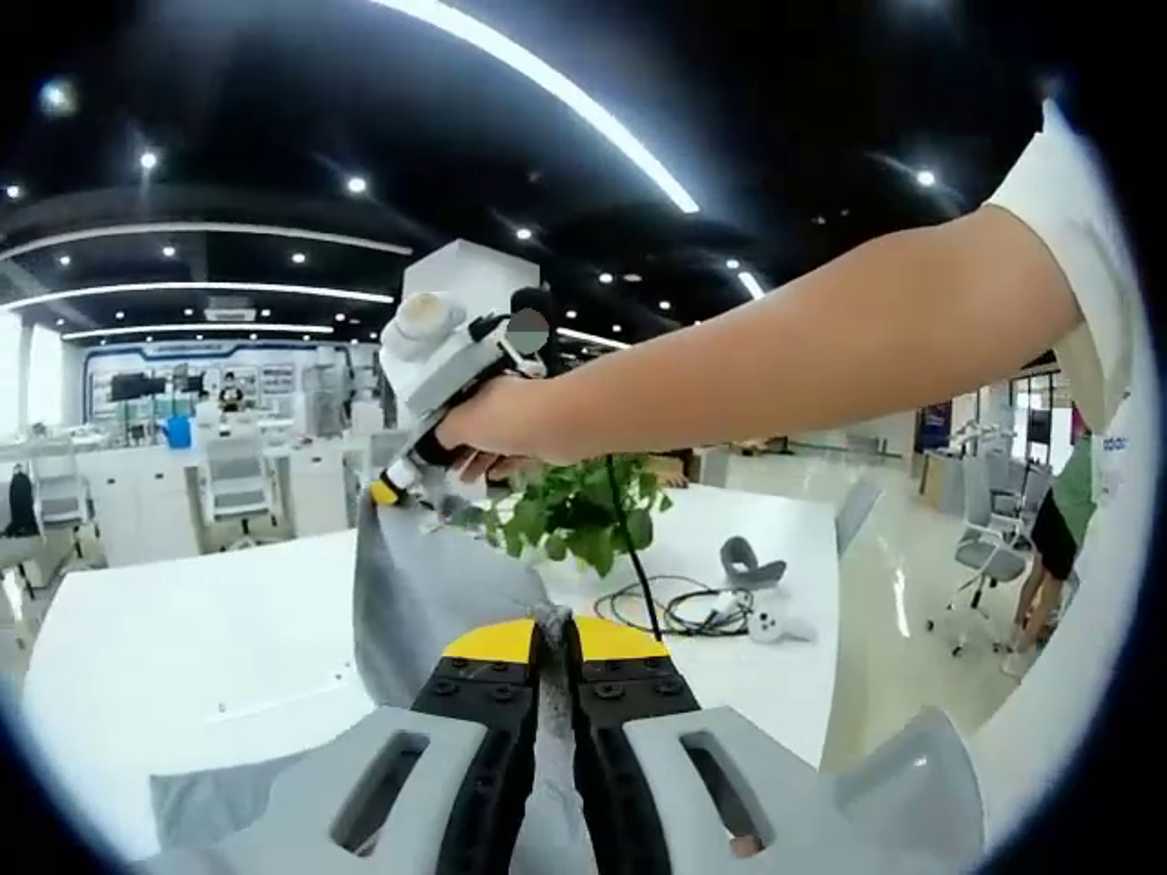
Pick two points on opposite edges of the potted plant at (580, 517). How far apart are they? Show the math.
Physical size ≈ 22.6 cm
Endpoints: (547, 469), (612, 564)
Apparent size = √((612 - 547)² + (564 - 469)²) = 115 px
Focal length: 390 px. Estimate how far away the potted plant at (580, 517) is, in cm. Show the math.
Distance from the camera = focal length · physical size / apparent size = 390 · 22.6 / 115 = 76.6 cm
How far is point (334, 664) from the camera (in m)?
0.438
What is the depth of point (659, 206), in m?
2.877
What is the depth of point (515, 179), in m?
2.524
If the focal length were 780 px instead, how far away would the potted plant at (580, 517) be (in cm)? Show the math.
Distance from the camera = focal length · physical size / apparent size = 780 · 22.6 / 115 = 153.3 cm
